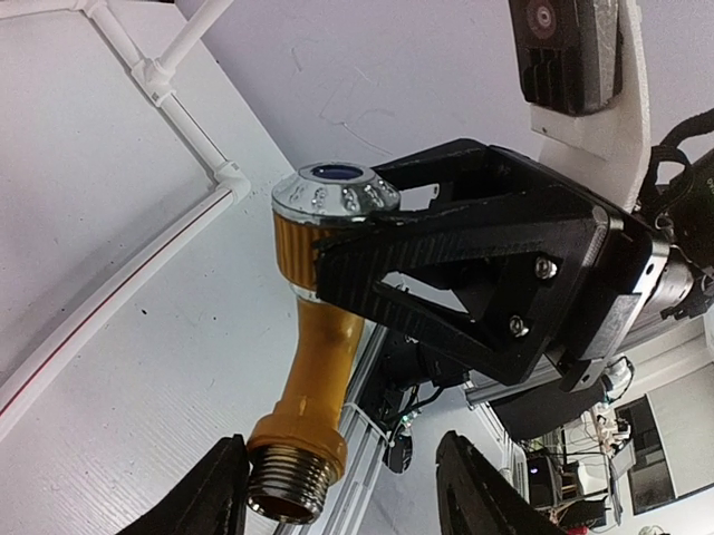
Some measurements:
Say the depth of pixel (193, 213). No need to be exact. 41 centimetres
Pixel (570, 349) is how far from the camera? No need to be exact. 11 centimetres
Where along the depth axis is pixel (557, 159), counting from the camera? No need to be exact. 13 centimetres
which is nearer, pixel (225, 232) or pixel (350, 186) pixel (350, 186)
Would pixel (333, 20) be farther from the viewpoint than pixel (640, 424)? no
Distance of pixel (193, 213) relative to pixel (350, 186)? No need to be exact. 36 centimetres
